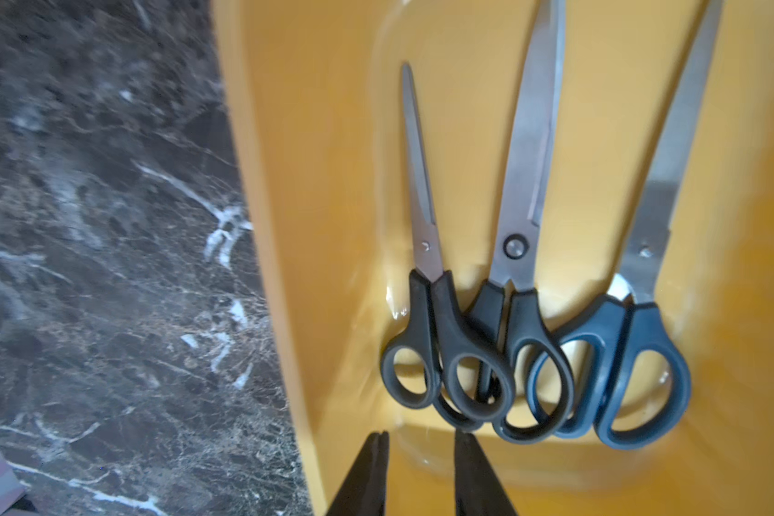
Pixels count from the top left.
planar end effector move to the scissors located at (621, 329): 8.5 centimetres to the right, 0.9 centimetres up
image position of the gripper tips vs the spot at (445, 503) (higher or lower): higher
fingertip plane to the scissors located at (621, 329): 4.4 centimetres
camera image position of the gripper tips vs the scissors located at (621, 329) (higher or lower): lower
